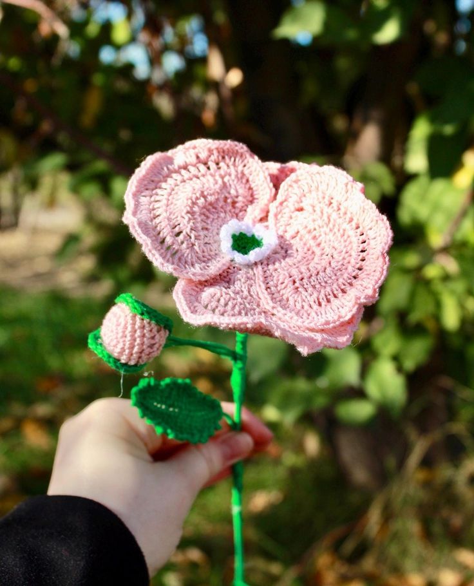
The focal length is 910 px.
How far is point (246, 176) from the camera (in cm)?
55.6
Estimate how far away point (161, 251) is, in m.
0.521
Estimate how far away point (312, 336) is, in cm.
50.4
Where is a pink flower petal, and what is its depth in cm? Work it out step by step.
Pixel: (248, 311)
Opposite edges: (174, 288), (350, 341)
Apparent size = √((350 - 174)² + (341 - 288)²) = 184 px
Physical size ≈ 10.3 cm
Distance = focal length · physical size / apparent size = 910 · 10.3 / 184 = 50.9 cm
